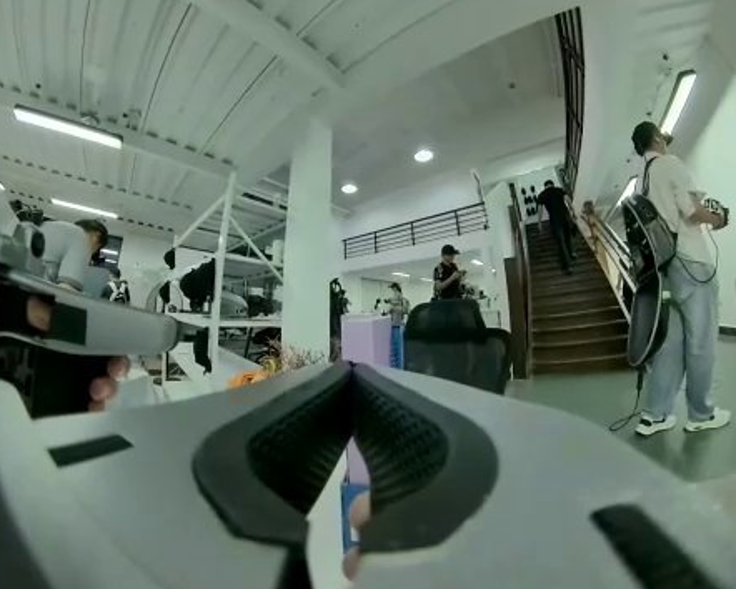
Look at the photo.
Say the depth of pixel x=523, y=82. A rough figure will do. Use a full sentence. By my estimate, pixel x=523, y=82 is 4.0 m from the camera.
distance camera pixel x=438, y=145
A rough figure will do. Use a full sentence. Pixel x=438, y=145 has a depth from the camera of 6.4 m.
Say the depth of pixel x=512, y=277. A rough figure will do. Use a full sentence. Pixel x=512, y=277 has a depth from the camera of 2.5 m.
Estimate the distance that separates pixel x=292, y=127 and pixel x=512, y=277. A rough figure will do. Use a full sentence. A straight line from pixel x=292, y=127 to pixel x=512, y=277 would be 2.7 m long.
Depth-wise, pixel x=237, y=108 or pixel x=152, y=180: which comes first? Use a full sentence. In the depth comparison of pixel x=237, y=108 and pixel x=152, y=180, the closer one is pixel x=237, y=108.
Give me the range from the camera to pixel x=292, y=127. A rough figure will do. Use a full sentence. Measured from the camera, pixel x=292, y=127 is 1.9 m away.
